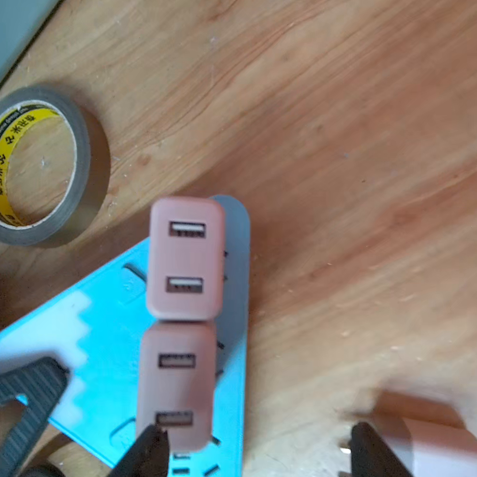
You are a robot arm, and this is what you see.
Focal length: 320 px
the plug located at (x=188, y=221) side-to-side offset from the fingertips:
Left by 2.6 cm
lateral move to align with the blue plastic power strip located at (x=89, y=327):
Left by 7.7 cm
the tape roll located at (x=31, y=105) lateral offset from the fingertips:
Left by 15.0 cm
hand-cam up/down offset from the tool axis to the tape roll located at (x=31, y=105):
Up by 7.7 cm
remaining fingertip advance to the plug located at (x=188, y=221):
4.8 cm
